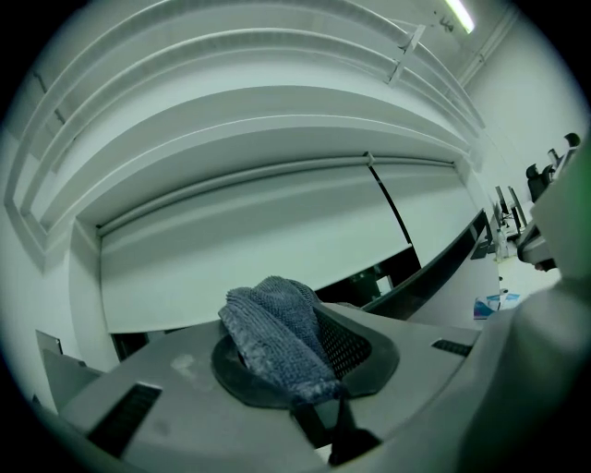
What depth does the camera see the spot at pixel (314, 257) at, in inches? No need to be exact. About 22 inches.
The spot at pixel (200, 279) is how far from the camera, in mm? About 458 millimetres.
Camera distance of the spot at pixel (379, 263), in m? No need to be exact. About 0.58 metres.
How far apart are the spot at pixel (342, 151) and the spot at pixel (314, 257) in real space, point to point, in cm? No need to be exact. About 60 centimetres.
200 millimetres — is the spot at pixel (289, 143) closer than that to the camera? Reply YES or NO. NO.
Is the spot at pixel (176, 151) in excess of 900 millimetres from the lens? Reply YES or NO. NO.
